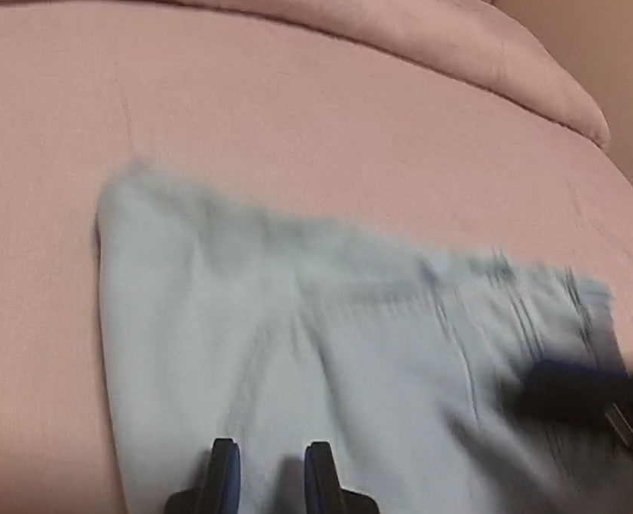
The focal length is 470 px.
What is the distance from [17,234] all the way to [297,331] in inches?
4.69

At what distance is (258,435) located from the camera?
127 millimetres

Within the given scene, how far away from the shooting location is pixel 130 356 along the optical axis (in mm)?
133

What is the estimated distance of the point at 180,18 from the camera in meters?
0.374

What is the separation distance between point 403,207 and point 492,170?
0.549 feet

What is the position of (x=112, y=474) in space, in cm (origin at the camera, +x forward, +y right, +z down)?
(11.6, -6.0, 6.2)

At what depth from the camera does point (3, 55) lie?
25.0 cm

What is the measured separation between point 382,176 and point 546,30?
1260mm

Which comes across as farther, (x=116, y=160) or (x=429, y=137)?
(x=429, y=137)

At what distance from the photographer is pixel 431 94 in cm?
47.4

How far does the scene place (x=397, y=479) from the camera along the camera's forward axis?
131 mm

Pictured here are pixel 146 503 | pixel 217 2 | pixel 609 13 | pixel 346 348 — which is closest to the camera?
pixel 146 503

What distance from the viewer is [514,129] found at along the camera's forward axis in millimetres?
535

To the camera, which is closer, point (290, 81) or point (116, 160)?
point (116, 160)

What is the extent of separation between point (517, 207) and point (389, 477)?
0.304 metres

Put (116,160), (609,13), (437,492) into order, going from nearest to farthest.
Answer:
(437,492), (116,160), (609,13)

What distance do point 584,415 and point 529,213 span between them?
0.295 meters

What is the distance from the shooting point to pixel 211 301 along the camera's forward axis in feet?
0.492

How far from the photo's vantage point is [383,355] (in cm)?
16.3

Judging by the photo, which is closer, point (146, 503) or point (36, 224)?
point (146, 503)

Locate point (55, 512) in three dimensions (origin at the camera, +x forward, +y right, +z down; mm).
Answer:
(100, -73, 69)

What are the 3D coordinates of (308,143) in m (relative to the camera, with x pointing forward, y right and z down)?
(0.294, -0.004, -0.073)
